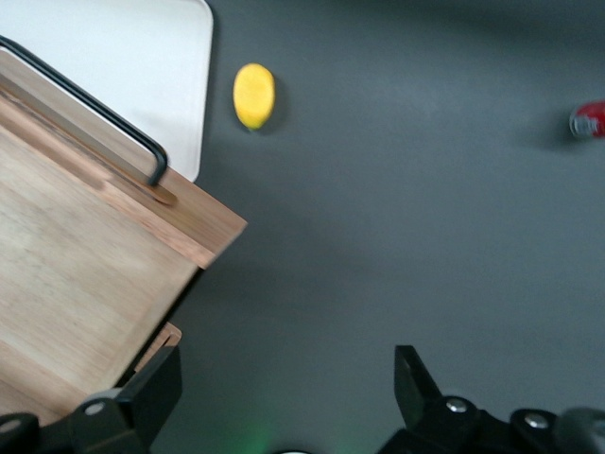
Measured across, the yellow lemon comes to 5.4 centimeters.
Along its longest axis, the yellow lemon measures 8.4 centimeters.
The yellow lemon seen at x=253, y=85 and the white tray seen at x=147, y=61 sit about 16.4 centimeters from each other.
